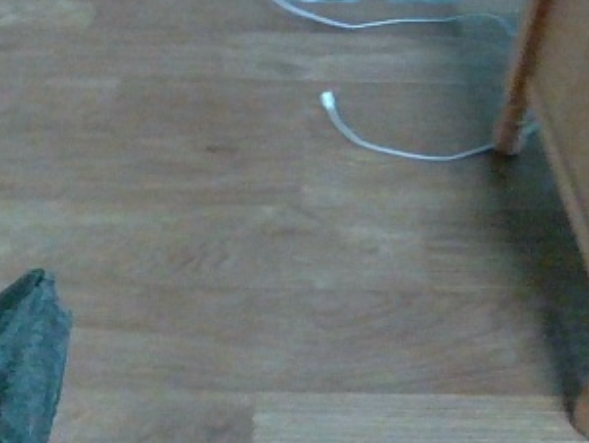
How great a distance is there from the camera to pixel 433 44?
1.112 m

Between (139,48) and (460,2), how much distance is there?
0.496 meters

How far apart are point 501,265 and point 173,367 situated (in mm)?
359

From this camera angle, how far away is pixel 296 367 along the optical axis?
75.7cm

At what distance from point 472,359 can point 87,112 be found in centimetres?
56.5

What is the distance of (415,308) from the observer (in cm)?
80.4

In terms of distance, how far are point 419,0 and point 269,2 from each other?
23.5 centimetres

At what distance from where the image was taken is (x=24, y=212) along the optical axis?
0.886 metres

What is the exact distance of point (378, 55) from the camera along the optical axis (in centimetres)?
108.8

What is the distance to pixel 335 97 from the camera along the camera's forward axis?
1.026 metres

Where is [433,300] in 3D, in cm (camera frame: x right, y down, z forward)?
(14.2, 8.0, 81.0)

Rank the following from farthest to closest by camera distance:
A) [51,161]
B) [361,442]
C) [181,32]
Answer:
[181,32]
[51,161]
[361,442]

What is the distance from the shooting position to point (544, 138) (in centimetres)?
80.5

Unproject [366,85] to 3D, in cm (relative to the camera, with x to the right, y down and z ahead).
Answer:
(9.8, -18.4, 104.3)

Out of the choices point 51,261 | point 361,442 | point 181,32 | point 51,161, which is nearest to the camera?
point 361,442

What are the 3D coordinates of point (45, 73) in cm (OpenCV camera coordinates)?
(-33.8, -20.1, 105.0)

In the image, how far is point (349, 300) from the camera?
809 millimetres

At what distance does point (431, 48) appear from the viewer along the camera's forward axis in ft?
3.624

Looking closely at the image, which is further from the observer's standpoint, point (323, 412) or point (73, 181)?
point (73, 181)

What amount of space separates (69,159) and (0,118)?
0.412 feet

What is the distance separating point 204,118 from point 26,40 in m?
0.315

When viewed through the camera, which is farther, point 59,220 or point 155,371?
point 59,220

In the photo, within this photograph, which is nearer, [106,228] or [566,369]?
[566,369]
